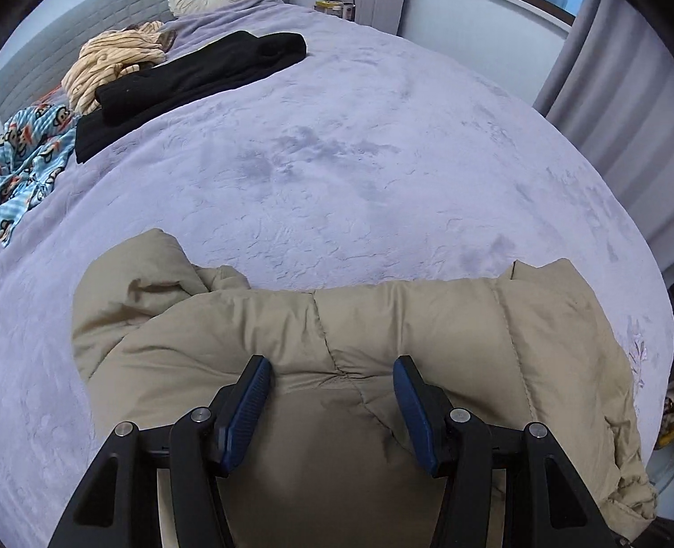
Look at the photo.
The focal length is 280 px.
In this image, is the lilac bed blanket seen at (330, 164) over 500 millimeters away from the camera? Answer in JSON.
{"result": false}

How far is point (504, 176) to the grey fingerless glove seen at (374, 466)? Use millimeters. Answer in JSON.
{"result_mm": null}

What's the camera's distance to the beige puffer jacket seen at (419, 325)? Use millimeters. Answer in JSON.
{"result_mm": 126}

